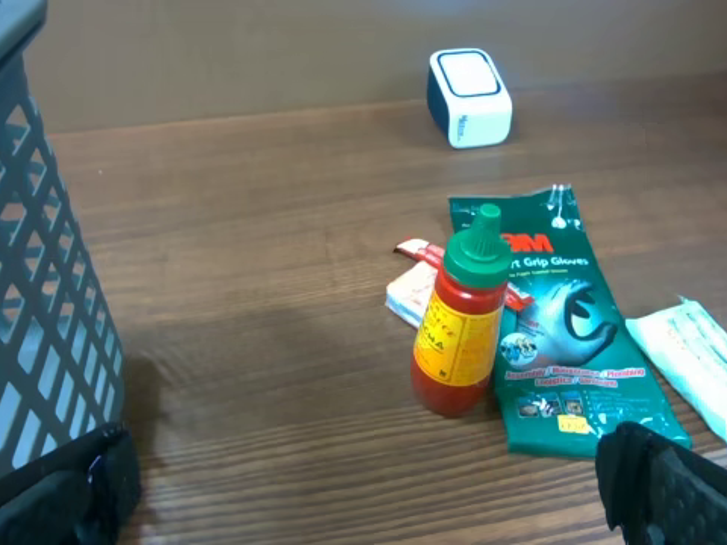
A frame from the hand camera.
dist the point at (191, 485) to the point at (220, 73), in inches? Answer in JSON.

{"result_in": 21.3}

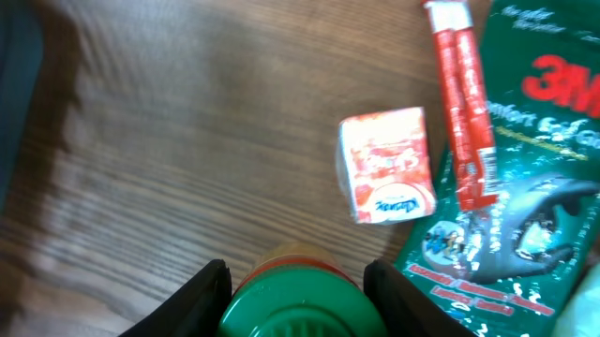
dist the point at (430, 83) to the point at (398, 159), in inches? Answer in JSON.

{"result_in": 2.7}

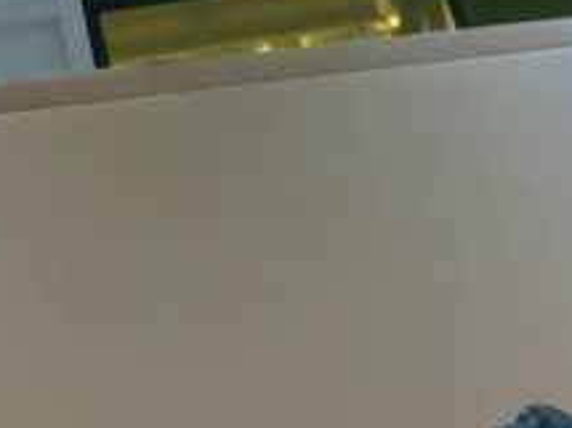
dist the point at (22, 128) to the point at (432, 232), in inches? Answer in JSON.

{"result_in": 16.3}

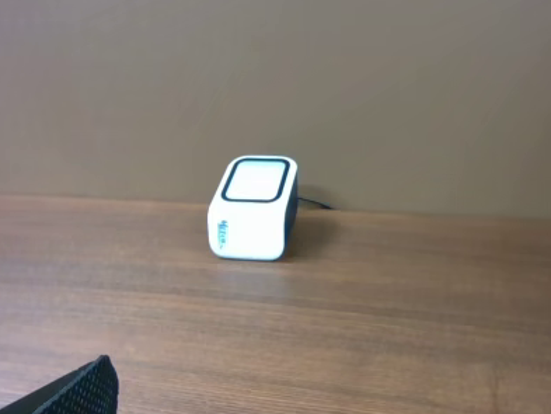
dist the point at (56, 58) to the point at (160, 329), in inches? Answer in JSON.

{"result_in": 17.7}

